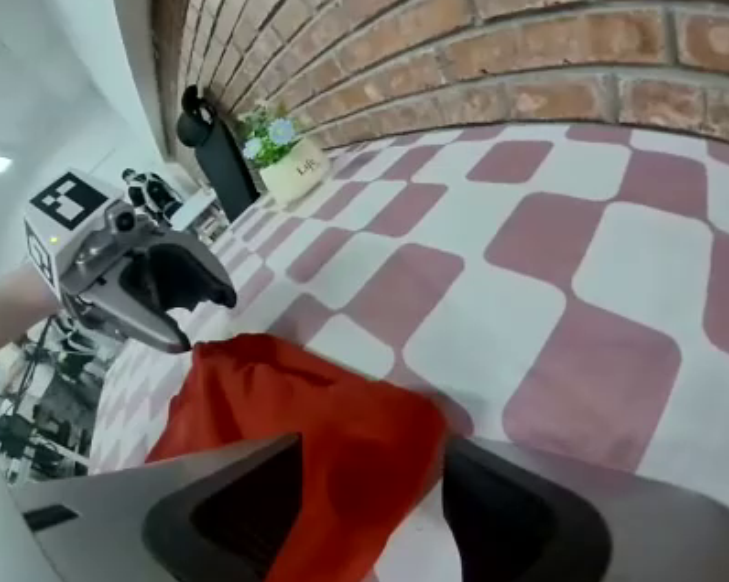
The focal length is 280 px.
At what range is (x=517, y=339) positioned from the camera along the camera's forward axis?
0.445 feet

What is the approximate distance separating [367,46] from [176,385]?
529 millimetres

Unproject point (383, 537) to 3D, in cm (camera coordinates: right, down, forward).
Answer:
(0.8, 11.0, 9.8)

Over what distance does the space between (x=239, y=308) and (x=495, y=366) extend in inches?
12.03

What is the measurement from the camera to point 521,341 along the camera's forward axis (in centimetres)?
13.4

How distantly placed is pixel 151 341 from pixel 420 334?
0.641ft

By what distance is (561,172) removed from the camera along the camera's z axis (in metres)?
0.194

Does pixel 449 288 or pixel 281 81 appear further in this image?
pixel 281 81

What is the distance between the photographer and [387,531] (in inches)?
3.88

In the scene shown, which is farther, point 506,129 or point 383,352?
point 506,129

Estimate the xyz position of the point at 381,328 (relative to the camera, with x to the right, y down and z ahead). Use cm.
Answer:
(1.2, 2.6, 19.2)

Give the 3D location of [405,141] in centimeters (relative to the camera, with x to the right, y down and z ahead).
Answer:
(6.4, -23.8, 40.8)

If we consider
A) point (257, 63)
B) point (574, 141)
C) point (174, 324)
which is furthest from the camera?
point (257, 63)

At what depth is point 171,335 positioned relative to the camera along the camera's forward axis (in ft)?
0.580

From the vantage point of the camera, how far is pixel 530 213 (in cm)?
18.6

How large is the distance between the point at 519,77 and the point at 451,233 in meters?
0.207

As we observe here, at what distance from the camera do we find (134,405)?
13.58 inches

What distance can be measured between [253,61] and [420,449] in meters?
0.779

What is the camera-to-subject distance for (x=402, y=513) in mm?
101

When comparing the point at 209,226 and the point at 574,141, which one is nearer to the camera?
the point at 574,141

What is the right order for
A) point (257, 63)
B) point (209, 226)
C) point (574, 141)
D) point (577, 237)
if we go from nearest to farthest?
point (577, 237) → point (574, 141) → point (257, 63) → point (209, 226)

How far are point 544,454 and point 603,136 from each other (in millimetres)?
282

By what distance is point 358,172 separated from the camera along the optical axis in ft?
1.369
